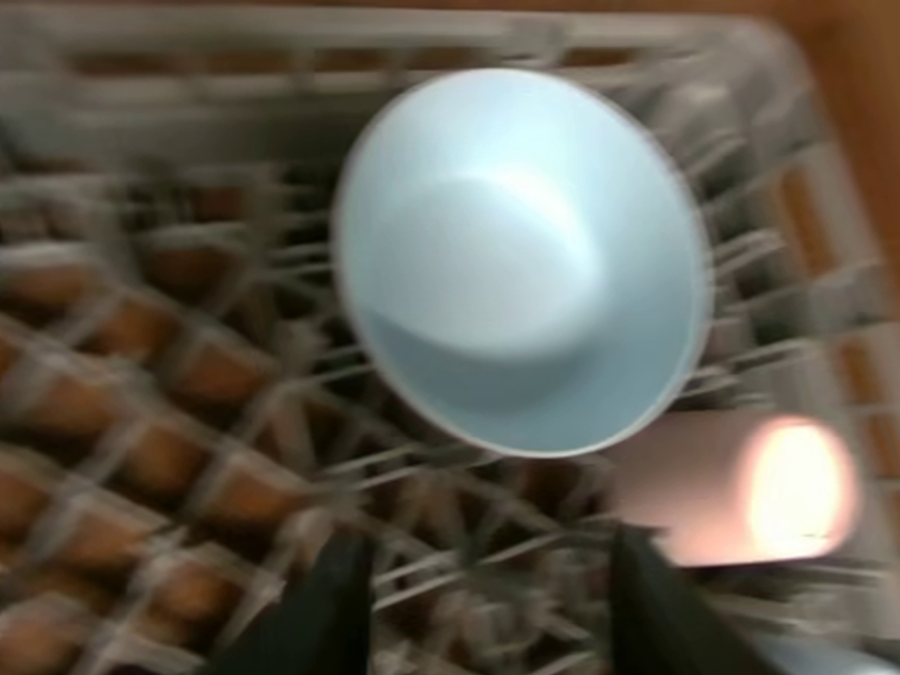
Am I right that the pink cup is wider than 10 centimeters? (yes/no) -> no
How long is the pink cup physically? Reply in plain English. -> 10 centimeters or so.
